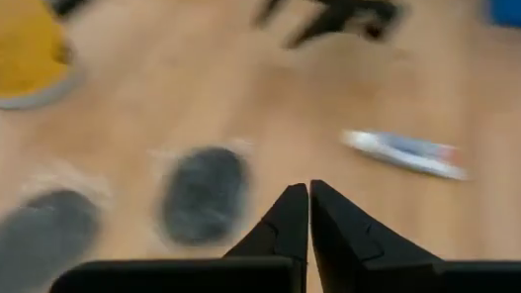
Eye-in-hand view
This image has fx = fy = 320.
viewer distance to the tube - 0.30 m
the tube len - 0.11 m
